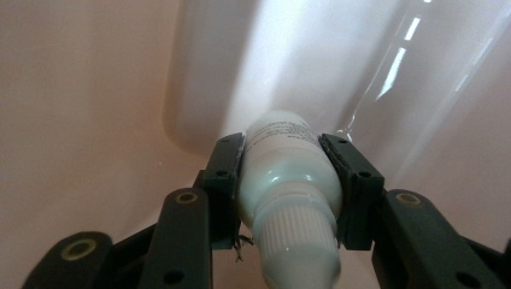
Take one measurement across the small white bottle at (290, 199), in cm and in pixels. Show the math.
Real size ≈ 3.0 cm
Edges: (238, 199), (340, 199)
Size in pixels = 340 − 238 = 102 px
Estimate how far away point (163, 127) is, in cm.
15.0
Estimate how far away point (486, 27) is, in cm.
11.7
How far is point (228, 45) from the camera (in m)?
0.128
